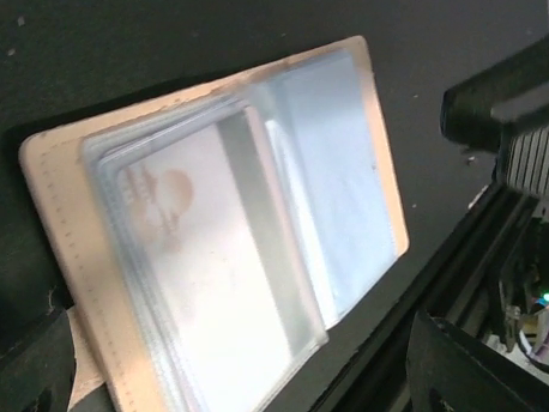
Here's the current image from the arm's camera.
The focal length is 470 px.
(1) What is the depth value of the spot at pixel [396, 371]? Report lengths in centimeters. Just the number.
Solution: 25.3
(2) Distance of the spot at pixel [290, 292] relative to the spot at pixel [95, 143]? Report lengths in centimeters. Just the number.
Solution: 8.6
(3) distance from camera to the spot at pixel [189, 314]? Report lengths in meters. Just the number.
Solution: 0.132
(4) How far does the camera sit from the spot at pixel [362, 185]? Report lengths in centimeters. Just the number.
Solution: 20.7
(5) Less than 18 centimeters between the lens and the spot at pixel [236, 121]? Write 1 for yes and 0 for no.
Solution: 1
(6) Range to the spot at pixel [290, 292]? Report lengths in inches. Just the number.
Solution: 6.5
